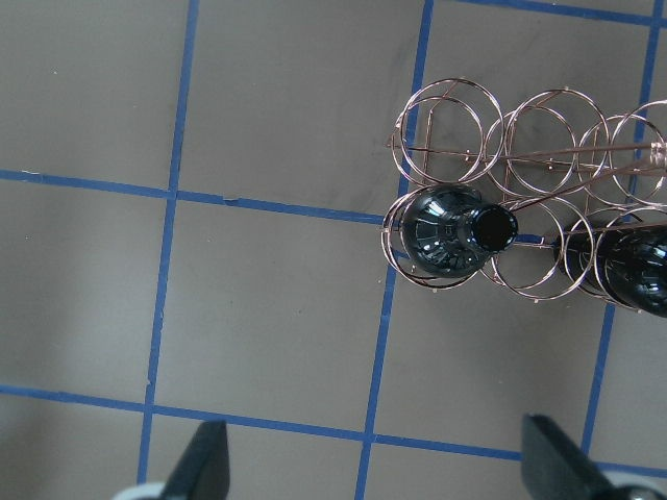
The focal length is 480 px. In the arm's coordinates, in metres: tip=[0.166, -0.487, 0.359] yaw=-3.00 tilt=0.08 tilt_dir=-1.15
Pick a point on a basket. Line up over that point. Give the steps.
Basket: pixel (542, 163)
Going straight down, the gripper lands at: (355, 297)
Gap right in the image ≈ 0.197 m
Gap up in the image ≈ 0.141 m
Image right, in the arm's axes = (cos(yaw), sin(yaw)) = (cos(-3.00), sin(-3.00)) = (-0.990, -0.141)
Image up, in the arm's axes = (-sin(yaw), cos(yaw)) = (0.141, -0.990)
Move = gap right × image right + gap up × image up = 0.197 × (-0.990, -0.141) + 0.141 × (0.141, -0.990) = (-0.175, -0.167) m
New position = tip + move = (0.166, -0.487) + (-0.175, -0.167) = (-0.009, -0.654) m
Distance to move = √((-0.175)² + (-0.167)²) = 0.242 m
Already lined up (within 0.02 m)? 0.242 ≥ 0.02, so no
